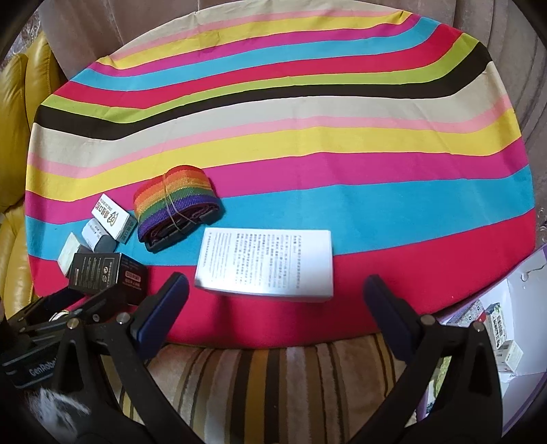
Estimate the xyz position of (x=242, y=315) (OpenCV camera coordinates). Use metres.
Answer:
(-0.025, 0.074, 0.138)

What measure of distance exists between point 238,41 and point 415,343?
55.7 cm

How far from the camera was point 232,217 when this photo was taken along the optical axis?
179 mm

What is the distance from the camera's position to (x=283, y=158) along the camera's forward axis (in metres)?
0.208

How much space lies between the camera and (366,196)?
0.579 feet

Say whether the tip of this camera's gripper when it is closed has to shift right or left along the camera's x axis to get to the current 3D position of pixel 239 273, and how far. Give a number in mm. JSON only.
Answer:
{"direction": "left", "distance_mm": 23}

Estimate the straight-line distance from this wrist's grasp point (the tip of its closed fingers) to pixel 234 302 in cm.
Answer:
4.6

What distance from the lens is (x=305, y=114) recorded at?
0.245 metres

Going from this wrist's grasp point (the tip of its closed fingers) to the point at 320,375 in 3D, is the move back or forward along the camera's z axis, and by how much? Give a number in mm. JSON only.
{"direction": "back", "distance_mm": 34}

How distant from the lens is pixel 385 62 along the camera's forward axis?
29.8 cm

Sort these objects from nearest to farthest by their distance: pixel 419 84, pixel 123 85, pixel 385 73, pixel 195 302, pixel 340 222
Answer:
pixel 195 302, pixel 340 222, pixel 419 84, pixel 385 73, pixel 123 85

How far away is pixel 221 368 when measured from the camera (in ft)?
0.336

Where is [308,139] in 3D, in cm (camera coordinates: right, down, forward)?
(3.5, -8.0, 21.9)

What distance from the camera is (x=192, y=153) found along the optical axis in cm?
23.0

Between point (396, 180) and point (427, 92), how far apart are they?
0.243 meters

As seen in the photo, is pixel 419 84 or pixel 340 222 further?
pixel 419 84

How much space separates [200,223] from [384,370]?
187 mm

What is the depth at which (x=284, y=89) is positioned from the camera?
289 mm

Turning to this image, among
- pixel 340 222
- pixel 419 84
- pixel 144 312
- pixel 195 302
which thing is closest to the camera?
pixel 144 312

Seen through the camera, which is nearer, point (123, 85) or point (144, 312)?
point (144, 312)

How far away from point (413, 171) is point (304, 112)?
153 millimetres

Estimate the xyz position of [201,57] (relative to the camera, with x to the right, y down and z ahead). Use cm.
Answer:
(-17.5, -36.1, 36.7)

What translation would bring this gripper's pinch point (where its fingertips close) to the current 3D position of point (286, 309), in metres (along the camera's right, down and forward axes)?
(0.006, 0.032, 0.008)

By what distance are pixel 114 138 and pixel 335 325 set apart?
0.436 metres

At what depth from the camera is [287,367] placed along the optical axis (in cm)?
10.3

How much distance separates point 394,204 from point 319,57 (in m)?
0.352

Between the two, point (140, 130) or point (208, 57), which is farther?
point (208, 57)
